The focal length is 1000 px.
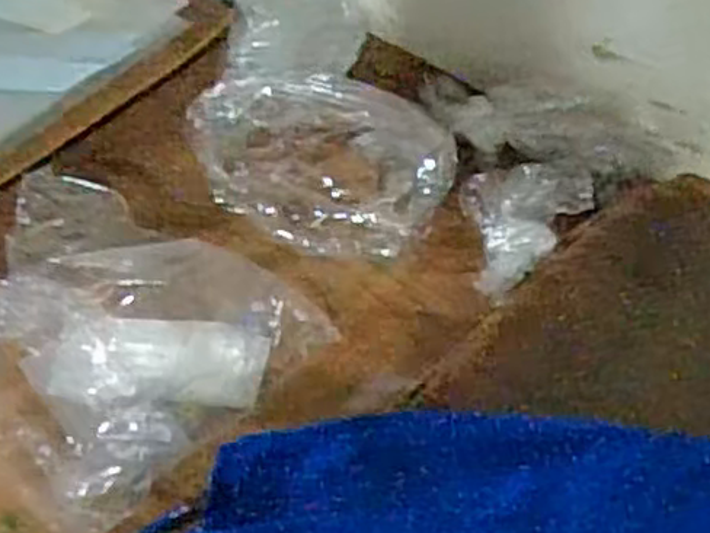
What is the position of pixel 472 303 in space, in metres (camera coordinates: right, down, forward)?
(0.083, 0.026, 0.711)

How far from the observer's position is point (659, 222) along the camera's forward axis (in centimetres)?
70.9

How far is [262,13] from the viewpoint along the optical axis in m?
0.81

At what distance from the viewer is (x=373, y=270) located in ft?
2.41

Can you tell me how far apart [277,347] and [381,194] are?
5.60 inches

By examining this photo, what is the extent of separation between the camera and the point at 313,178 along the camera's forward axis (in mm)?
762

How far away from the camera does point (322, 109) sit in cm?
72.4

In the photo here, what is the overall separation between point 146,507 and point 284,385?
124 millimetres

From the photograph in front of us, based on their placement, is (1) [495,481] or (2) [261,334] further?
(2) [261,334]

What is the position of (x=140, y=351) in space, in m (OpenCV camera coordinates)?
(-0.146, 0.058, 0.683)

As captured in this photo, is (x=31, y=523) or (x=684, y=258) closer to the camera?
(x=31, y=523)

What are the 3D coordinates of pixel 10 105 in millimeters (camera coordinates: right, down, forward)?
(-265, -124, 776)

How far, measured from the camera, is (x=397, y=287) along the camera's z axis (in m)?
0.72

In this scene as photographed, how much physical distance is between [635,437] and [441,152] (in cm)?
24.4

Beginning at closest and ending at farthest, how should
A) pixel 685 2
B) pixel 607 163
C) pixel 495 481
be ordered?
pixel 495 481 < pixel 685 2 < pixel 607 163

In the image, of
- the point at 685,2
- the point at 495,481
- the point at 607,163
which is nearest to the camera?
the point at 495,481

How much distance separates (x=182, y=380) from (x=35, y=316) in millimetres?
142

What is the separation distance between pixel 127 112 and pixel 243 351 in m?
0.23

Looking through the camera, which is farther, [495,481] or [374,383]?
[374,383]

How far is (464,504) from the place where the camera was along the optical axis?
0.60 metres

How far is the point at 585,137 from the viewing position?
2.565ft

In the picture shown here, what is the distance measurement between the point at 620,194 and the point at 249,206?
0.27 metres

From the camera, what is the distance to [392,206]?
0.74 meters
